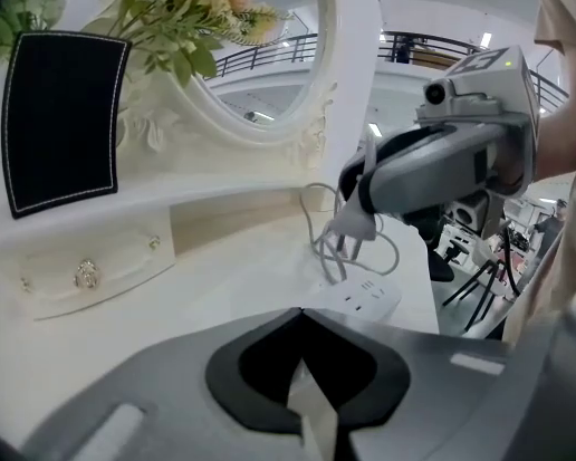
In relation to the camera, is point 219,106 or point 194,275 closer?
point 194,275

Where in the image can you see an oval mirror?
(271, 49)

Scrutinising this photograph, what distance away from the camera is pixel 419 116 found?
4.27 inches

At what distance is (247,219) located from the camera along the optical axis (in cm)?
33.9

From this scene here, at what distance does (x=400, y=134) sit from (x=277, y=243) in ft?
0.745

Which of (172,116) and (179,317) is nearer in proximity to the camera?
(179,317)

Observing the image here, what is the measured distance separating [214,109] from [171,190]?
170 millimetres

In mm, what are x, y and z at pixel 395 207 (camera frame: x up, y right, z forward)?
(11, 50, 69)

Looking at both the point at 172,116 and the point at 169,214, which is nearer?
the point at 169,214

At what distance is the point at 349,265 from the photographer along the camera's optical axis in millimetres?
252

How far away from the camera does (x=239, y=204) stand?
346 millimetres

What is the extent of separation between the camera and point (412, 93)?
1930 millimetres

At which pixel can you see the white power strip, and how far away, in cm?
[367,299], 14.4 cm

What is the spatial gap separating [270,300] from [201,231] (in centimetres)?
16.9

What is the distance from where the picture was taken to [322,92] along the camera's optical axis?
16.81 inches

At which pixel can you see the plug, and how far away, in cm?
[356, 222], 8.9 cm

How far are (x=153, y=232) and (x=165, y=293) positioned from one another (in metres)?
0.063

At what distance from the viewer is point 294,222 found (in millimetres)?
376

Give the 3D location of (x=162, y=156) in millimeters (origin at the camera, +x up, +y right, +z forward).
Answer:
(106, -186, 207)

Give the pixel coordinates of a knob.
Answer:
[86, 275]

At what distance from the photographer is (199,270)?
7.58 inches

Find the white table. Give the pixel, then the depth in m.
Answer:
(223, 290), 0.173 m
